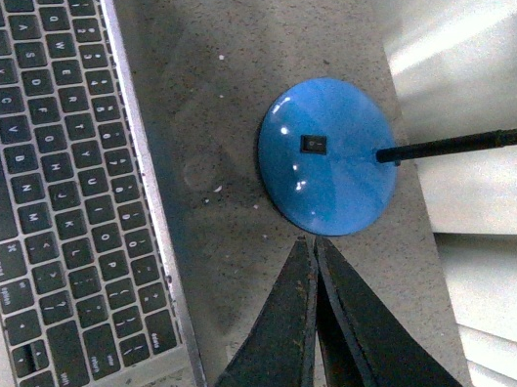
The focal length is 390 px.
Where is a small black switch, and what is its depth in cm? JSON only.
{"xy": [312, 145], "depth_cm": 30.4}
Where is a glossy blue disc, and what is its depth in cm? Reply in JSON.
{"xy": [335, 192], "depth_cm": 32.2}
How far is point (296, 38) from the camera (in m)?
0.355
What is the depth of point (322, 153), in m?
0.308
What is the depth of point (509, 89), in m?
0.316
